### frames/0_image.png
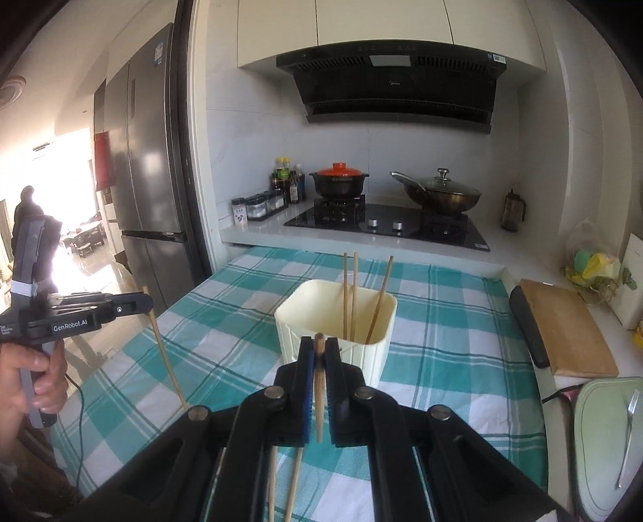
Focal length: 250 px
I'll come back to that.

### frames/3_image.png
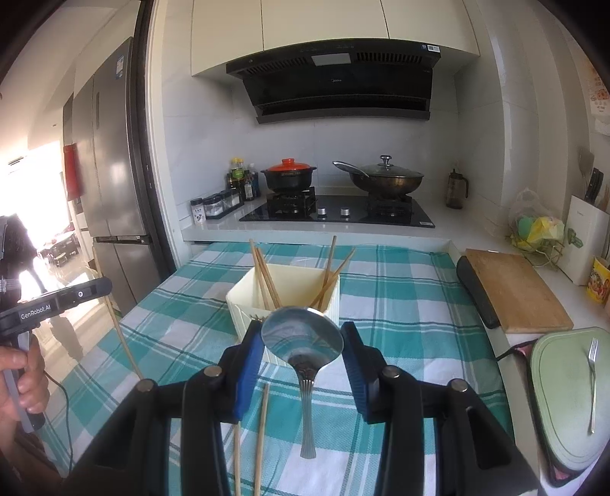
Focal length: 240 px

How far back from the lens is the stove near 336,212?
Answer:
90.3 centimetres
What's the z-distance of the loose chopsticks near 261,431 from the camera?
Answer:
26.0 centimetres
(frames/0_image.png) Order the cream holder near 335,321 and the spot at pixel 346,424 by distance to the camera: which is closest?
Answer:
the spot at pixel 346,424
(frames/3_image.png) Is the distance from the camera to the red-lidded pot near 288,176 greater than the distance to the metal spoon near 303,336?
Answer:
yes
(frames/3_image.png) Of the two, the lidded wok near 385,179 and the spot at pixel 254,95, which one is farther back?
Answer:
the spot at pixel 254,95
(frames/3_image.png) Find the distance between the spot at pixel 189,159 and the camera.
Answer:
88.8 centimetres
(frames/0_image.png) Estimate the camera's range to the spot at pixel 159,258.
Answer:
113.1 centimetres
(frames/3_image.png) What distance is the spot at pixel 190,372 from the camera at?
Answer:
35.6 centimetres
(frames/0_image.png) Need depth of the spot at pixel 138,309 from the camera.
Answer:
19.3 centimetres
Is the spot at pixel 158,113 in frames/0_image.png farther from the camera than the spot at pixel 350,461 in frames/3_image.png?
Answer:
yes
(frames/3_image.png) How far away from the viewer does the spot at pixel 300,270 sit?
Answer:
41.5 centimetres
